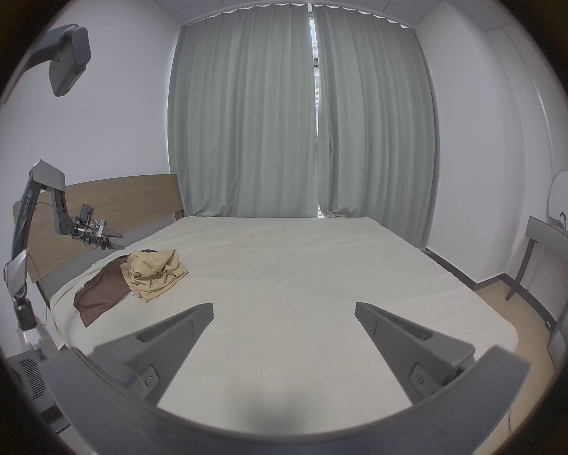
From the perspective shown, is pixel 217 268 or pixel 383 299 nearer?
pixel 383 299

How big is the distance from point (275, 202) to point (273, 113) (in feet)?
2.718

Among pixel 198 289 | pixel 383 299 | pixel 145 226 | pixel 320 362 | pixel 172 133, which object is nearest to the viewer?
pixel 320 362

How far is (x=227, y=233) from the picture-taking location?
1.034 m

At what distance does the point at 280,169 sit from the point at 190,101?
1180 millimetres

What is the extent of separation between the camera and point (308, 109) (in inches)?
45.13

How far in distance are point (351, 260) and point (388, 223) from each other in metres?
1.046

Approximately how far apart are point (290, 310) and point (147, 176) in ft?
4.897

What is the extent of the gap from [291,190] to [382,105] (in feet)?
4.035

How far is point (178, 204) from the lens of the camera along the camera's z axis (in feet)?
4.670

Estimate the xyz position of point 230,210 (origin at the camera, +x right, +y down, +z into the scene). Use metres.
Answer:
(-0.549, -0.181, 1.511)

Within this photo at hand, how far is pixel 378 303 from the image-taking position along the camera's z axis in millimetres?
413

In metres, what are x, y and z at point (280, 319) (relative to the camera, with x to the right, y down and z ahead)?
(-0.008, 0.254, 0.391)

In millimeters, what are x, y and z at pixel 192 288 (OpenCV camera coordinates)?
(-340, 226, 498)

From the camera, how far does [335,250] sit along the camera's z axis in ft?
2.576

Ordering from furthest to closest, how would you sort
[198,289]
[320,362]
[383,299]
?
[198,289] > [383,299] > [320,362]

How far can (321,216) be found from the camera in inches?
58.31

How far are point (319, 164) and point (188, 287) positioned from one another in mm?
1322

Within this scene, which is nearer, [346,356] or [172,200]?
[346,356]

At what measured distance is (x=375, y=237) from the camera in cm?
94.8

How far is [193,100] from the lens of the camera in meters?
1.114

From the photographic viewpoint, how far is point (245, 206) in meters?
1.496

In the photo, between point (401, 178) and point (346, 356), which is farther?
point (401, 178)
